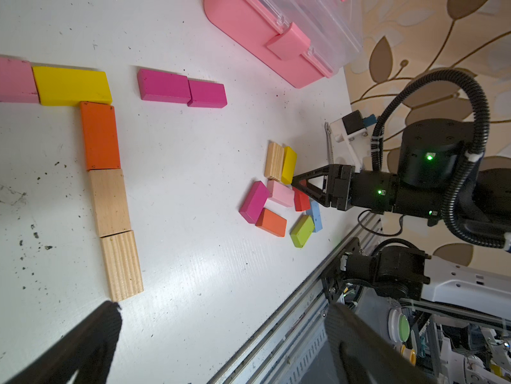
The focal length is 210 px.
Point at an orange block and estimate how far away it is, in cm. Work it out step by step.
Pixel: (101, 141)
Endpoints: (96, 103), (103, 169)
Size in pixels = √((103 - 96)² + (169 - 103)²) = 66 px
Actual size ≈ 6.0 cm
Depth = focal length × actual size / size in pixels = 210 × 6.0 / 66 = 19.1 cm
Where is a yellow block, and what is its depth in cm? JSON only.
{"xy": [66, 87], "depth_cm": 19.4}
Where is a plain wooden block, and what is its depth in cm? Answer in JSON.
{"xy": [111, 213], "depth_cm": 20.7}
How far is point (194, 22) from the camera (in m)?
0.306
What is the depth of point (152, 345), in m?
0.232
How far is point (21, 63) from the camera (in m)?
0.176
